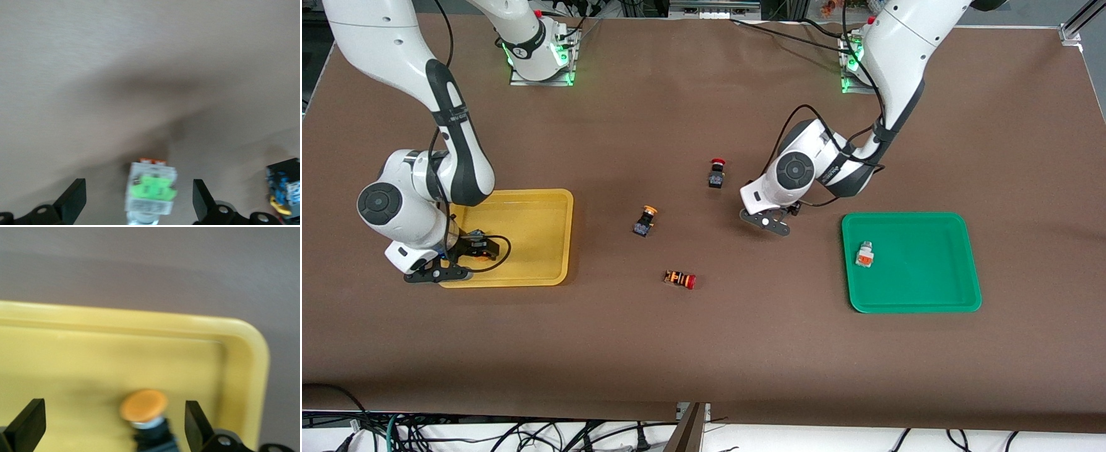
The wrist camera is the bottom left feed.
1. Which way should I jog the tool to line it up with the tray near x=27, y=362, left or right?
left
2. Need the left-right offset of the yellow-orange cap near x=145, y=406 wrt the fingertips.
22 millimeters to the right
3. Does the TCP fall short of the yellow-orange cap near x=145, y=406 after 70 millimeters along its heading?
nope
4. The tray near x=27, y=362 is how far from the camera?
roughly 213 millimeters
